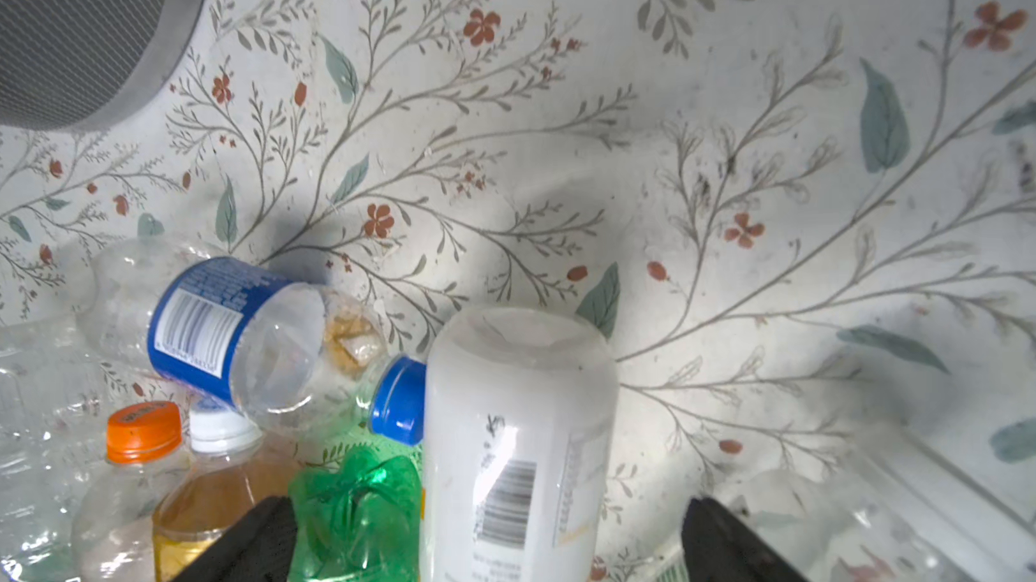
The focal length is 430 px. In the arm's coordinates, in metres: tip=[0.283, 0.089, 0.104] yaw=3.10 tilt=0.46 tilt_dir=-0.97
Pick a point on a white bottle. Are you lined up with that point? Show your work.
White bottle: pixel (515, 472)
Going straight down, the gripper lands at: (525, 456)
Offset right in the picture ≈ -0.003 m
Offset up in the picture ≈ -0.005 m
Picture right, in the arm's axes = (cos(yaw), sin(yaw)) = (cos(3.10), sin(3.10)) = (-0.999, 0.042)
Picture up, in the arm's axes = (-sin(yaw), cos(yaw)) = (-0.042, -0.999)
Move = offset right * picture right + offset up * picture up = -0.003 * (-0.999, 0.042) + (-0.005) * (-0.042, -0.999) = (0.003, 0.005) m
Target = tip + move = (0.283, 0.089) + (0.003, 0.005) = (0.286, 0.094) m
Distance to move = sqrt(0.003^2 + 0.005^2) = 0.006 m
Lined up (within 0.02 m)? 0.006 < 0.02, so yes
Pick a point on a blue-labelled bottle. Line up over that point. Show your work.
Blue-labelled bottle: pixel (231, 334)
Going straight down, the gripper lands at: (525, 456)
Offset right in the picture ≈ -0.119 m
Offset up in the picture ≈ 0.023 m
Picture right, in the arm's axes = (cos(yaw), sin(yaw)) = (cos(3.10), sin(3.10)) = (-0.999, 0.042)
Picture up, in the arm's axes = (-sin(yaw), cos(yaw)) = (-0.042, -0.999)
Move = offset right * picture right + offset up * picture up = -0.119 * (-0.999, 0.042) + 0.023 * (-0.042, -0.999) = (0.118, -0.028) m
Target = tip + move = (0.283, 0.089) + (0.118, -0.028) = (0.401, 0.061) m
Distance to move = sqrt(0.118^2 + (-0.028)^2) = 0.121 m
Lined up already (within 0.02 m)? 0.121 >= 0.02, so no
